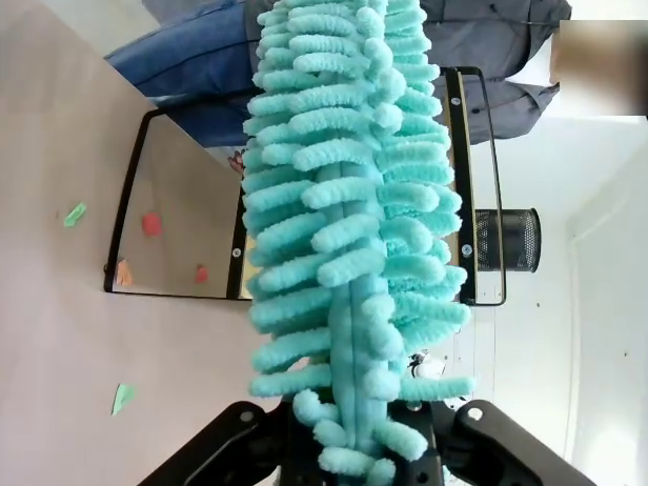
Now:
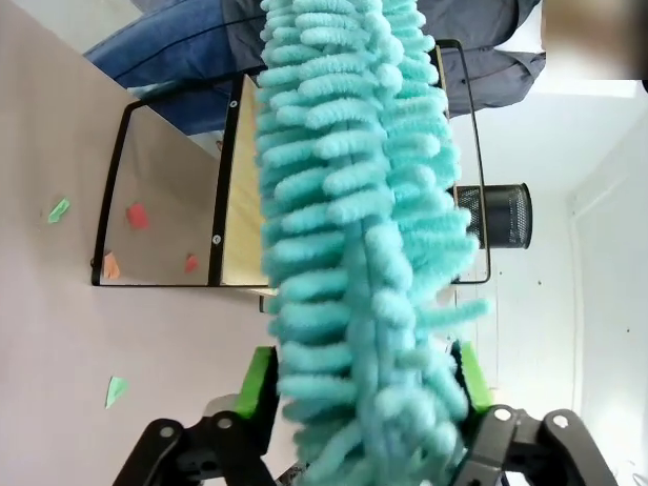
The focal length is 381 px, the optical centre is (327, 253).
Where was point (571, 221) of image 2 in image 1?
[573, 246]
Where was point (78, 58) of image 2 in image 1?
[101, 62]
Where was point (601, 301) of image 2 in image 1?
[600, 327]
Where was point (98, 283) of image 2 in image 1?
[110, 289]
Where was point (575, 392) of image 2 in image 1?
[570, 418]
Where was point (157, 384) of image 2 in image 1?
[163, 393]
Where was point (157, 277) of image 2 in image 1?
[168, 286]
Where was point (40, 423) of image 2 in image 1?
[45, 427]
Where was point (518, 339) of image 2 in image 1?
[515, 362]
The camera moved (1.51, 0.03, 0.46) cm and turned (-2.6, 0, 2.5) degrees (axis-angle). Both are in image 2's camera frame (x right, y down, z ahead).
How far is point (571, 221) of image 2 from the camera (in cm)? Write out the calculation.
Same point in image 1: (573, 246)
Lens distortion: too large to triangulate
Depth by eye ≈ 311.6 cm
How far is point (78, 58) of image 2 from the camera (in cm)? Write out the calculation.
Same point in image 1: (101, 62)
Lens distortion: too large to triangulate
Depth by eye ≈ 29.9 cm
